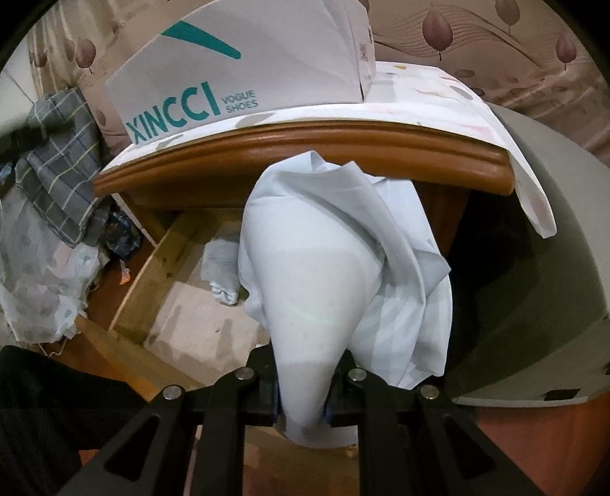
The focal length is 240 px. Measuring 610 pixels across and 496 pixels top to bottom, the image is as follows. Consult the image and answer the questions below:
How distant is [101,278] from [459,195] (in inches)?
52.29

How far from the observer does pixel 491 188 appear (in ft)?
0.34

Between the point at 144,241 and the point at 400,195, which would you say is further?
the point at 144,241

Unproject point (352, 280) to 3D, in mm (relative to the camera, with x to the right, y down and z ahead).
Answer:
(19, 13, 95)

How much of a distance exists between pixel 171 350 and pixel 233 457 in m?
0.32

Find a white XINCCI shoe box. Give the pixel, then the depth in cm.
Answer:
[242, 75], 15.0 cm

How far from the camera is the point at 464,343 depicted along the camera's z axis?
27.1 centimetres

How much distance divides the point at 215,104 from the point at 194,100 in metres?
0.03

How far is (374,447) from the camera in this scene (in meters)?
0.04

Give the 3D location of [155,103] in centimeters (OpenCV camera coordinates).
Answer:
(-15.9, -16.1, 18.4)

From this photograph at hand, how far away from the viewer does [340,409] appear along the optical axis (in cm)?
6.3

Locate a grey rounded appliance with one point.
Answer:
[555, 268]

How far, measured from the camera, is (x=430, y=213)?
170 mm

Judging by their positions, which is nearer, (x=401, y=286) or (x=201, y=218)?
(x=401, y=286)

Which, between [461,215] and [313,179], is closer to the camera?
[313,179]

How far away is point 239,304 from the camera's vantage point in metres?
0.32

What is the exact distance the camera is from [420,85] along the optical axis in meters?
0.19

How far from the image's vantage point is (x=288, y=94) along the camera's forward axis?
157 millimetres

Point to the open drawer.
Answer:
(157,276)

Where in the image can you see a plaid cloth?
(61, 152)

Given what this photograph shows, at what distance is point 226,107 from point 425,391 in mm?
236
